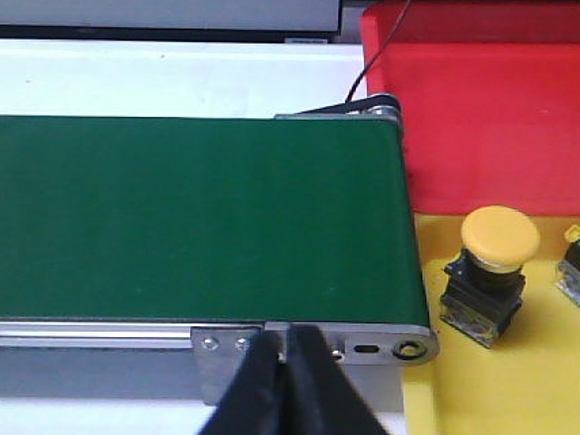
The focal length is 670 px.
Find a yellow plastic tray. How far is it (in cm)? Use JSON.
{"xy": [575, 431], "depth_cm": 34.3}
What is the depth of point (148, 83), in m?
0.565
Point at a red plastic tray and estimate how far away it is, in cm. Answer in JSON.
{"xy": [538, 102], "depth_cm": 53.6}
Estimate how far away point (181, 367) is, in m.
0.372
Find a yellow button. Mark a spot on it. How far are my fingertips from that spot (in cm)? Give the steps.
Where the fingertips would meet: at (299, 382), depth ≈ 11.7 cm
Yellow button: at (499, 235), depth ≈ 33.5 cm
Ahead = object depth - fingertip depth = 33.5 - 11.7 = 21.8 cm
Right of the fingertips ≈ 10.6 cm
Down from the fingertips ≈ -1.4 cm
Straight-line distance = √(ahead² + right² + down²) = √(21.8² + 10.6² + (-1.4)²) = 24.3 cm
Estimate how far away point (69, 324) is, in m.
0.312
